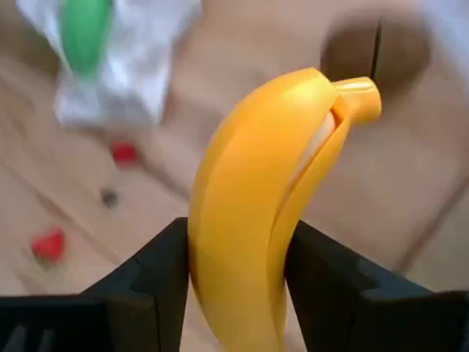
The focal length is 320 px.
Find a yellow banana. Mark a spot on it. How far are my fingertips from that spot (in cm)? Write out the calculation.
Where the fingertips would meet: pixel (239, 231), depth: about 10.9 cm
Yellow banana: pixel (277, 140), depth: about 7.9 cm
Forward = object depth - fingertip depth = 7.9 - 10.9 = -3.0 cm
Right of the fingertips: about 0.7 cm
Down from the fingertips: about -2.8 cm
Distance = sqrt(forward^2 + right^2 + down^2) = sqrt((-3.0)^2 + 0.7^2 + (-2.8)^2) = 4.2 cm
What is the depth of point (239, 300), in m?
0.09
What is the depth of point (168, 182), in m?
0.30
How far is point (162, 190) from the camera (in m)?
0.31
